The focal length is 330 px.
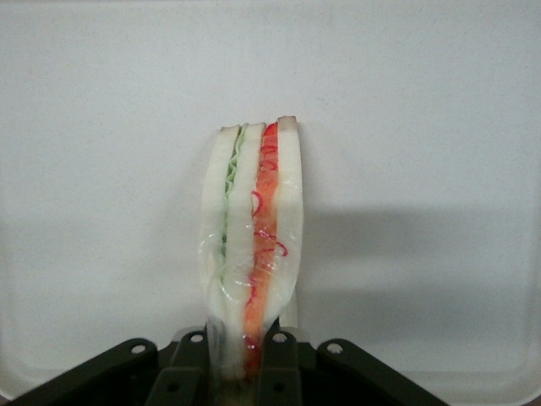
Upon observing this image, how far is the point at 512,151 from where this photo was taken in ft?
0.649

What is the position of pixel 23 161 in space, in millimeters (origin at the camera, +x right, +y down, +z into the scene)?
(-159, -29, 207)

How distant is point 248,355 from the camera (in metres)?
0.117

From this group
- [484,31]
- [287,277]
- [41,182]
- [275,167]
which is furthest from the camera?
[41,182]

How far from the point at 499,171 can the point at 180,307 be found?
22.0 centimetres

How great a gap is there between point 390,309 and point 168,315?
5.78 inches

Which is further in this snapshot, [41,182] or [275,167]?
[41,182]

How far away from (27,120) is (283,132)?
0.161m

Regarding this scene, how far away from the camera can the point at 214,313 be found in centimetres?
12.5

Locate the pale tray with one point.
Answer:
[439,128]

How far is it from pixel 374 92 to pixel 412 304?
13.6 centimetres

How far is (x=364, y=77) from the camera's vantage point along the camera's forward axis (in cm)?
19.4

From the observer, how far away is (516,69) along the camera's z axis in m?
0.191

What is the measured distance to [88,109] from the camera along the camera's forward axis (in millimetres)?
202

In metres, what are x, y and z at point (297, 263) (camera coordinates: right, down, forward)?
(0.010, 0.023, 0.133)

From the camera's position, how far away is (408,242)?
0.679ft

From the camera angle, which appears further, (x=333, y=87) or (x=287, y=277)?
(x=333, y=87)

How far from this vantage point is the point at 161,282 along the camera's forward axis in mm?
216

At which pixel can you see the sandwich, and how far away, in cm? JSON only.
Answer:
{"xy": [254, 246], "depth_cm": 13.4}
